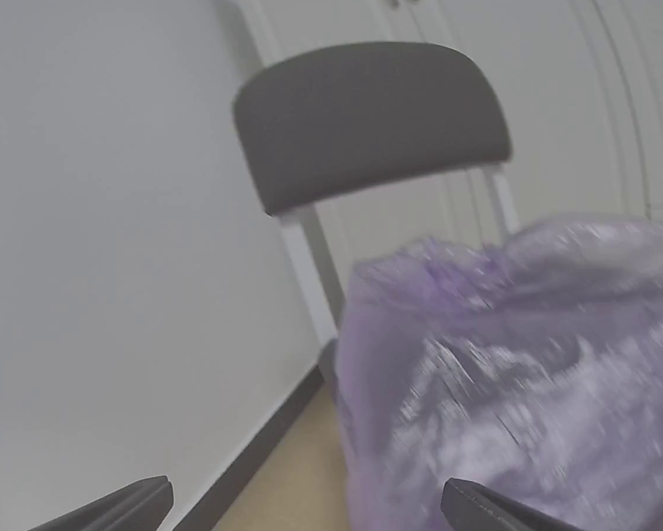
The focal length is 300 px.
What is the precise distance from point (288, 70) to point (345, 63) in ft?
0.245

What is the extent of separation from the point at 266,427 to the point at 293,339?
12.05 inches

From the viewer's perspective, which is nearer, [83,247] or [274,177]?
[274,177]

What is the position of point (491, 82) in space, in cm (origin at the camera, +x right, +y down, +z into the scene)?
(34.2, -40.4, 58.9)

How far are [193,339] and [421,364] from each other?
650 mm

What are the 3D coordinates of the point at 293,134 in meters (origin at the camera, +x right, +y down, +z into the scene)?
(-0.043, -0.157, 0.356)

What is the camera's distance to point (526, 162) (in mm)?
605

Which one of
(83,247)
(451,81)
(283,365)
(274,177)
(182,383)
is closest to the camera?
(274,177)

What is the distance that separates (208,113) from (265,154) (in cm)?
67.3

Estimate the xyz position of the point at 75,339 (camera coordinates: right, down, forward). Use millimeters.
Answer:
(-457, 111, 422)

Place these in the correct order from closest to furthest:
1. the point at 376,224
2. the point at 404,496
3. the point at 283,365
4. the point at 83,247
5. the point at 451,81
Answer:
1. the point at 404,496
2. the point at 451,81
3. the point at 83,247
4. the point at 376,224
5. the point at 283,365

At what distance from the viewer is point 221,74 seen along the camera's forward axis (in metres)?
0.944

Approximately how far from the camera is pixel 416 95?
395 millimetres

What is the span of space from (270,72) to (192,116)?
56.9cm

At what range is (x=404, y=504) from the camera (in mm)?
85

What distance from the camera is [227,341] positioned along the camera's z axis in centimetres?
73.7

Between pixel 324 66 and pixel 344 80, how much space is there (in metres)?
0.031

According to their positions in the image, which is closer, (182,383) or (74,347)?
(74,347)

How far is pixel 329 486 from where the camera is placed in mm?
593

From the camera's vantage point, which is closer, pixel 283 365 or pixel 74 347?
pixel 74 347

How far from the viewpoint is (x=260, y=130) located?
350 millimetres

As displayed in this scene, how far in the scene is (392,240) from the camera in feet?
2.578

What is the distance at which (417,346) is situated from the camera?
0.134 meters
